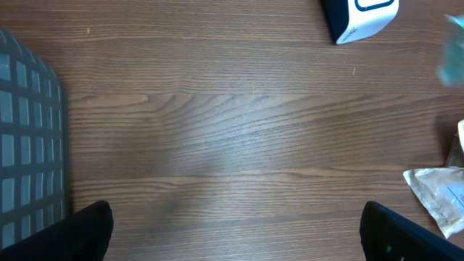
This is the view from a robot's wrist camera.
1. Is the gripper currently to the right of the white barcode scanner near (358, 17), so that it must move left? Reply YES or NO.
NO
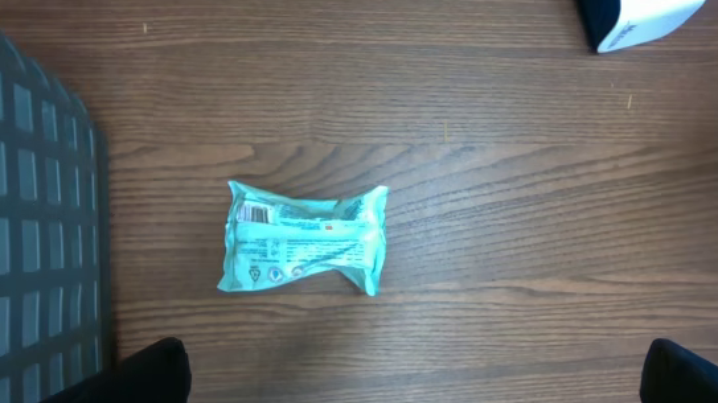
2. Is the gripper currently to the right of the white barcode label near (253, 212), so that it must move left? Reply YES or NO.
YES
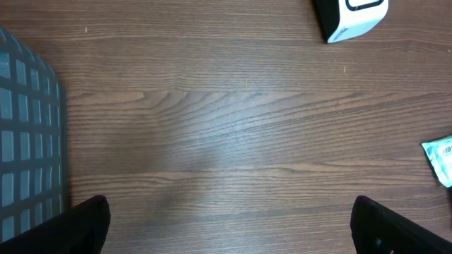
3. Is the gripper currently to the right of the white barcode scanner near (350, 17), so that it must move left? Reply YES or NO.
NO
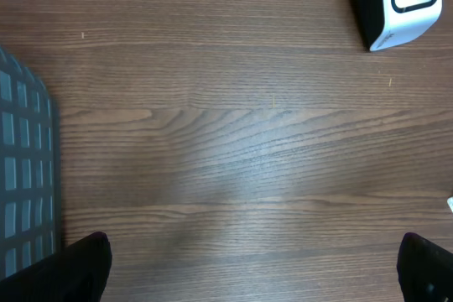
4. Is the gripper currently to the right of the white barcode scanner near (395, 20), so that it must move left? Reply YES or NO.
NO
